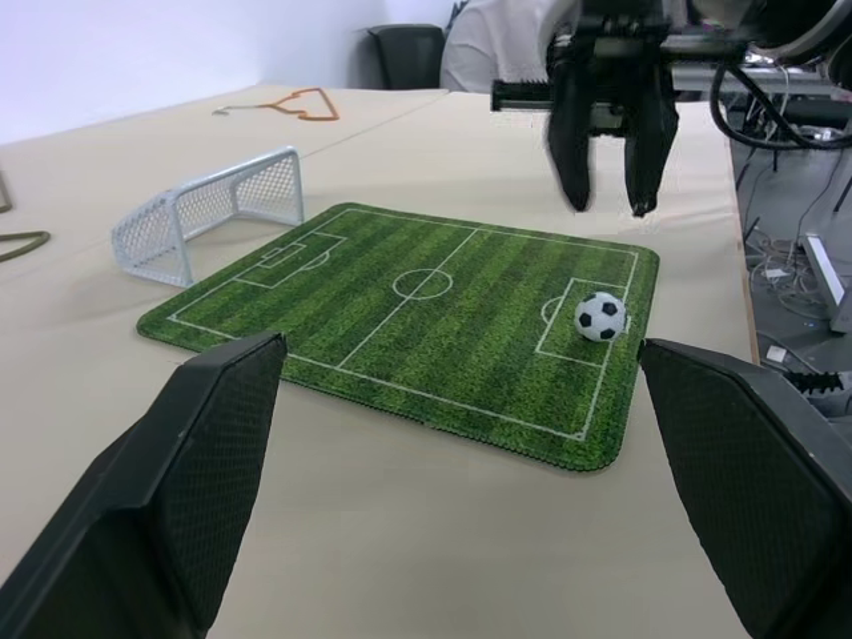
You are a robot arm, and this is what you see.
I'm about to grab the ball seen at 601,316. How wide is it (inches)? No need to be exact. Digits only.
1
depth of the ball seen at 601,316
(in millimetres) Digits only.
232
